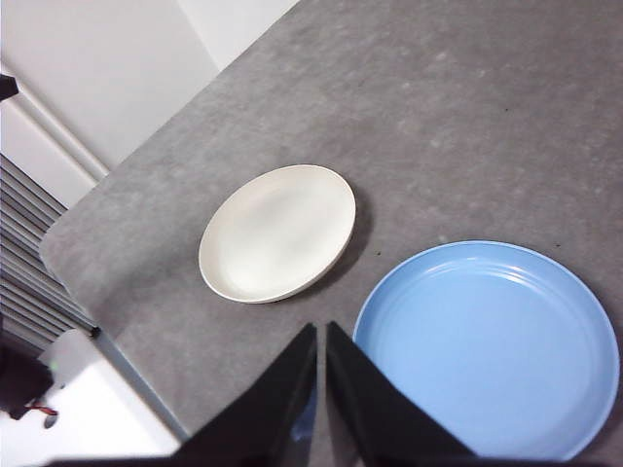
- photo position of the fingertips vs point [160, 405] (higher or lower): higher
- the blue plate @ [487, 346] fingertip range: 0.285 metres
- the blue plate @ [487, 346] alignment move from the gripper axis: right by 0.138 metres / down by 0.148 metres
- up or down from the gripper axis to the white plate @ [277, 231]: down
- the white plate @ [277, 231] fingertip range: 0.418 metres
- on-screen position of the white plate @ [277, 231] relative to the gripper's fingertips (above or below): above
